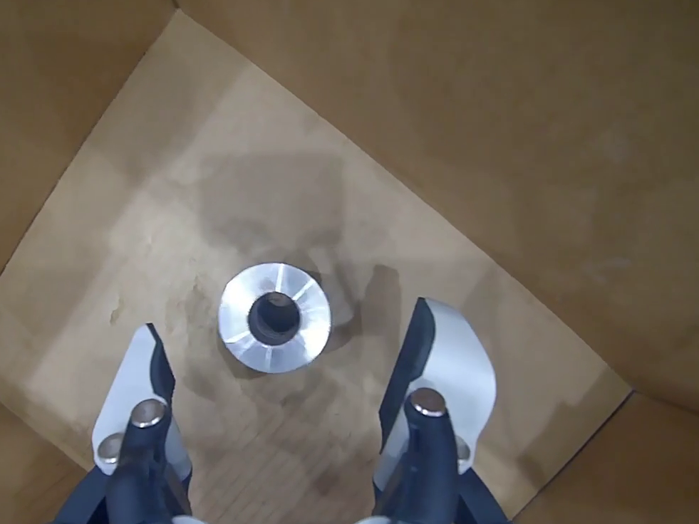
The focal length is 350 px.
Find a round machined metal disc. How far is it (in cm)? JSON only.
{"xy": [273, 310], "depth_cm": 12.5}
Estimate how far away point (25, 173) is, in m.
0.145
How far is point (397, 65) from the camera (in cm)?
8.7
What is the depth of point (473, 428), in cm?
8.4
